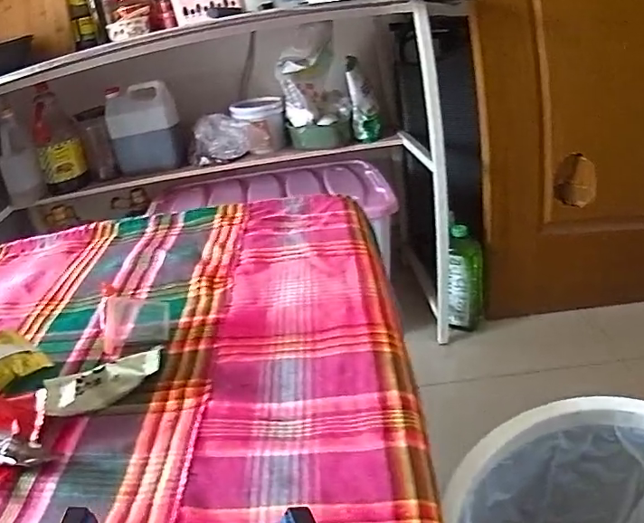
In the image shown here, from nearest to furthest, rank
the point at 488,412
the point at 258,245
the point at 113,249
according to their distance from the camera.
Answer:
the point at 258,245 → the point at 113,249 → the point at 488,412

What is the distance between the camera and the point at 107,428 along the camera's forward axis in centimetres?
27.4

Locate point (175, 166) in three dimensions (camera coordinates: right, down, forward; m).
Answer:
(-0.334, -0.232, 1.275)

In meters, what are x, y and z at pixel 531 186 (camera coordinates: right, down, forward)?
(0.458, -0.177, 1.150)

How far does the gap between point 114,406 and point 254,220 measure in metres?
0.270

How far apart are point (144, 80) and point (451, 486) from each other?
1.275 metres

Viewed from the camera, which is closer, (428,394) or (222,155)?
(428,394)

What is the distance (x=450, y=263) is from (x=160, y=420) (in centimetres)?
95.6

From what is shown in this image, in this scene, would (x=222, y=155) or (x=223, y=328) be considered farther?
(x=222, y=155)

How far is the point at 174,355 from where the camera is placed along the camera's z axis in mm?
334

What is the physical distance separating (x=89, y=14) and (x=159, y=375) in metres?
1.199

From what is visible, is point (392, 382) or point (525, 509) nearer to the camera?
point (392, 382)

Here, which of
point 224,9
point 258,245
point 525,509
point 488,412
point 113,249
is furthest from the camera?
point 488,412

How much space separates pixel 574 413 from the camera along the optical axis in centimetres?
31.4

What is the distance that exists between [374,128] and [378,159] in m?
0.109

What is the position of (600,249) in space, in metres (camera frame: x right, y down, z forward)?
(0.669, -0.063, 1.219)

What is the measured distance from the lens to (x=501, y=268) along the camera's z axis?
121.8 cm

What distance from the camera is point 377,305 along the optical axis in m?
0.369

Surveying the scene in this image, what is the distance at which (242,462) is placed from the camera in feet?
0.797

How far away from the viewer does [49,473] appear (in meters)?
0.241

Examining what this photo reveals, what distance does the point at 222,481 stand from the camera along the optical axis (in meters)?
0.232

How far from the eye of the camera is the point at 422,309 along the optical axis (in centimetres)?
133.0

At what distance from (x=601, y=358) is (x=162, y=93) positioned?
112.8cm
